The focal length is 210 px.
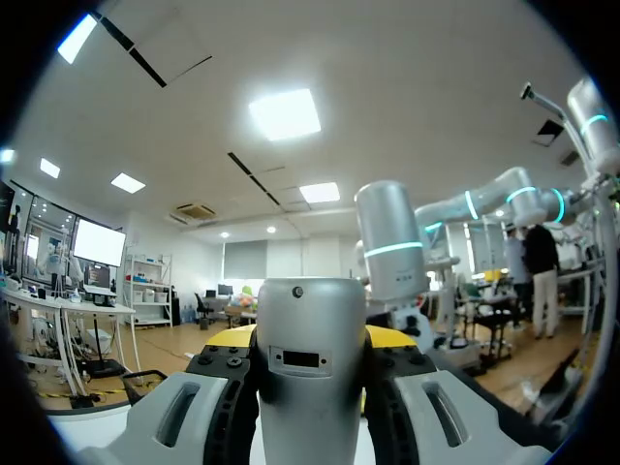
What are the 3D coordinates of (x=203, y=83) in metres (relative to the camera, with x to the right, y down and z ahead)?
(-0.983, -1.384, 1.221)

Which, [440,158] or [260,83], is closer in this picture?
[260,83]

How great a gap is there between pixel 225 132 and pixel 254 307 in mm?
2019

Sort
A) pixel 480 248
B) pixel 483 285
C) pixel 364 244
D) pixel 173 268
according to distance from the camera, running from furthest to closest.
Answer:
pixel 173 268 → pixel 480 248 → pixel 483 285 → pixel 364 244

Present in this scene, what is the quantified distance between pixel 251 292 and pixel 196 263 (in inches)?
149.24

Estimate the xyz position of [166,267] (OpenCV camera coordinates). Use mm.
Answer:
(-3656, 691, 4056)

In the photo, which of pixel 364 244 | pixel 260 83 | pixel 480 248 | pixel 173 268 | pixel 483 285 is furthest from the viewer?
pixel 173 268

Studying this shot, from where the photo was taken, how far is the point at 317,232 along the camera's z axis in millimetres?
5353

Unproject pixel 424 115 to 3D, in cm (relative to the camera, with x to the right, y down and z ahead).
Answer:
(119.5, -135.0, 169.9)

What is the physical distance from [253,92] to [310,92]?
524 millimetres

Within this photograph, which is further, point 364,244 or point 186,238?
point 186,238

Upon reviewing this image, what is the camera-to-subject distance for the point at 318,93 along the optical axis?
1542mm

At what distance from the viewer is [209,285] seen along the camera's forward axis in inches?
220.00

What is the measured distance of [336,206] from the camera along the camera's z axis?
4.10 meters

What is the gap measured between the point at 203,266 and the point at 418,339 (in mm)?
6269

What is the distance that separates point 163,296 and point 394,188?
507.6 centimetres

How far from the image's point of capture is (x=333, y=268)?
523.1 centimetres

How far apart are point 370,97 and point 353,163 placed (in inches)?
45.11

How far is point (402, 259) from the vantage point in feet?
0.91

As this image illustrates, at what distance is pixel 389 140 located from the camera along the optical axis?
219.1 centimetres

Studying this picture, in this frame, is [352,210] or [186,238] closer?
[352,210]

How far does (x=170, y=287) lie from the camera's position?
388.2cm

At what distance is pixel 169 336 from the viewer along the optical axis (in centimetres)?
280.4
